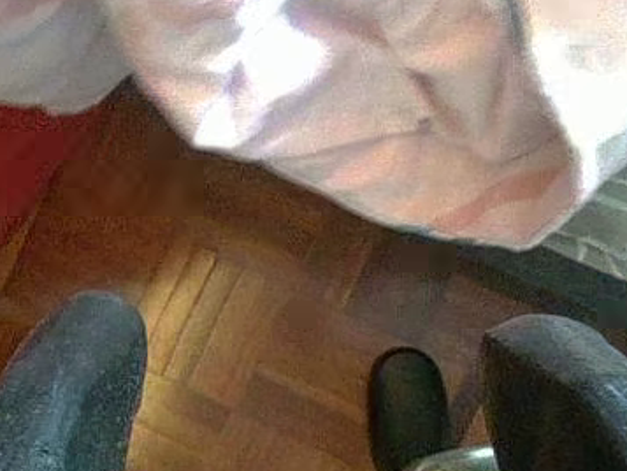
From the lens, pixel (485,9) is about 21 centimetres away.
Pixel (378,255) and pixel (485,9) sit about 46 centimetres from each other.
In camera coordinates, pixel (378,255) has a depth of 66 centimetres.
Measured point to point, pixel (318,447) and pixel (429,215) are 41 centimetres apart.
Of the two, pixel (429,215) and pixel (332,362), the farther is pixel (332,362).
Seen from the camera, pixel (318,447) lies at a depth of 66 centimetres.
